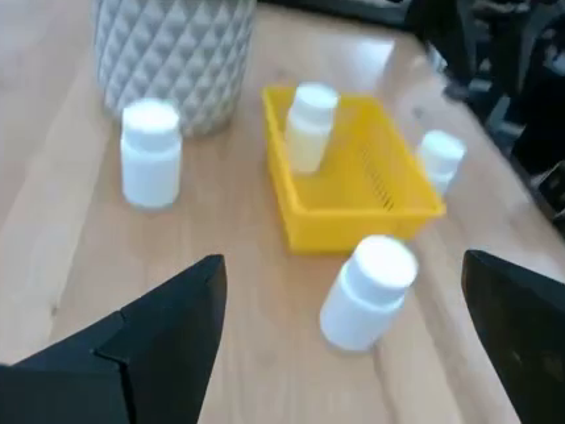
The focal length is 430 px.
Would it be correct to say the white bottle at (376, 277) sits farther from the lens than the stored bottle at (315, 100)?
no
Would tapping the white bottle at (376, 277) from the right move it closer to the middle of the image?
yes
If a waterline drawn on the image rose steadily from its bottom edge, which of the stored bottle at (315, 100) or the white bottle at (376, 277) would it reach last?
the stored bottle
